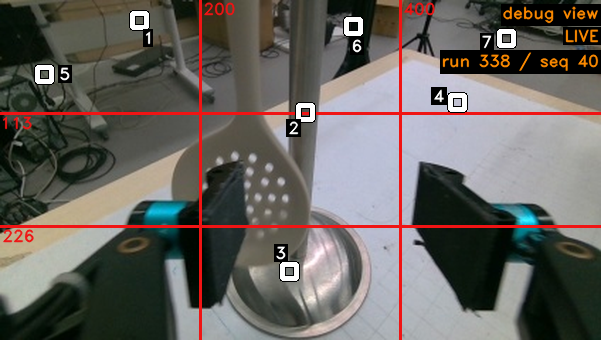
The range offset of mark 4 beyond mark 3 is 0.27 m.
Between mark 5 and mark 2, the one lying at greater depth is mark 5.
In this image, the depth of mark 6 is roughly 1.48 m.
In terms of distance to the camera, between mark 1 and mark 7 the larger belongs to mark 7.
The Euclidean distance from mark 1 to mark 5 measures 0.83 m.
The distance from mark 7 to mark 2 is 3.46 m.
